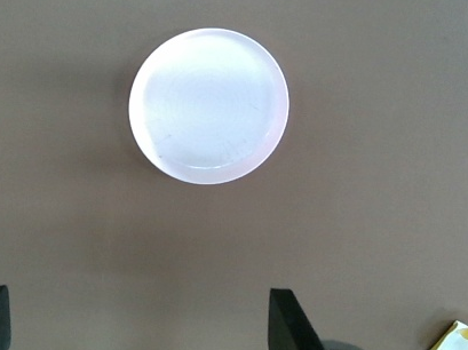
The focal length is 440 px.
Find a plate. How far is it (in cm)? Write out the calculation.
Position in the image: (208, 101)
Opposite edges: (152, 162), (264, 50)
Size in the image = sqrt((264 - 152)^2 + (162 - 50)^2) = 158 px
True size ≈ 18.3 cm
Distance = focal length * true size / size in the image = 440 * 18.3 / 158 = 51.0 cm
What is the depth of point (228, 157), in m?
0.54
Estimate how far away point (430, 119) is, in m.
0.54
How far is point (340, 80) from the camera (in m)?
0.52
